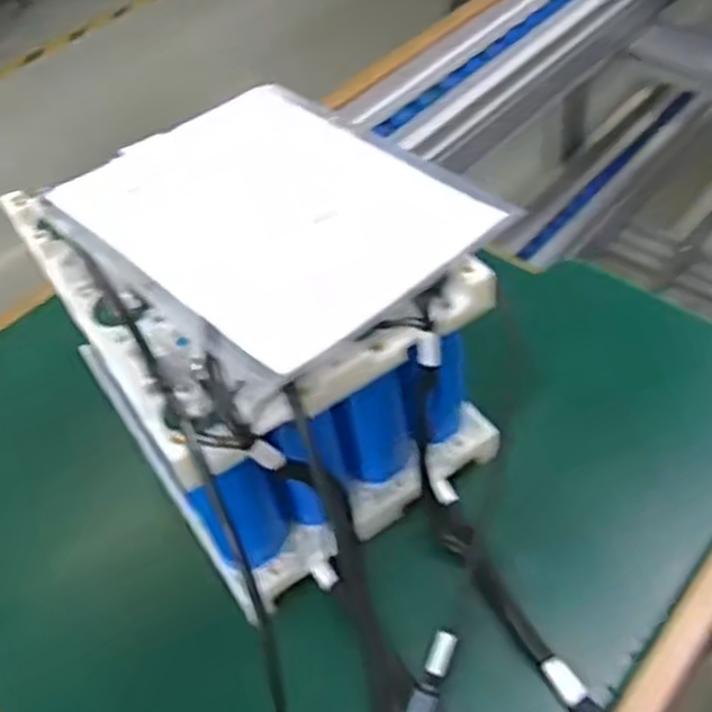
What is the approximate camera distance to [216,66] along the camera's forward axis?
2.637 metres

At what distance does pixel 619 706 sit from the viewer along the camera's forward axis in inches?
17.76

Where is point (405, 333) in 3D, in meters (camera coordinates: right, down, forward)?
(0.026, -0.012, 0.426)

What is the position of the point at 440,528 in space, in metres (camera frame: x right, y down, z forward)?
(0.050, 0.097, 0.504)

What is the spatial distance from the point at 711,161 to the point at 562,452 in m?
1.027

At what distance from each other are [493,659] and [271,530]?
0.138 metres

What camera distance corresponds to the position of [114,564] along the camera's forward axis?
63.9cm

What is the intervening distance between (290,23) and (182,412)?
94.08 inches

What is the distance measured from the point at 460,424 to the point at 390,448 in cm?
5.7

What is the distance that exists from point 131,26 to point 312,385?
8.078 feet

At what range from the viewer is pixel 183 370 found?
424 millimetres

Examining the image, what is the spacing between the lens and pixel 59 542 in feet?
2.049

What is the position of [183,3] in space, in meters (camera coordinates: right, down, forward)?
(-0.495, -1.035, 2.556)

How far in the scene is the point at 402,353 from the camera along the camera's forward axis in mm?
427

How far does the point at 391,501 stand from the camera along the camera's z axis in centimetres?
51.9

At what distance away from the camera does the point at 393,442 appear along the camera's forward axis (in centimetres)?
50.4

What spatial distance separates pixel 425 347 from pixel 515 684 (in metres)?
0.182

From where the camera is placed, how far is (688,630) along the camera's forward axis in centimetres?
47.3
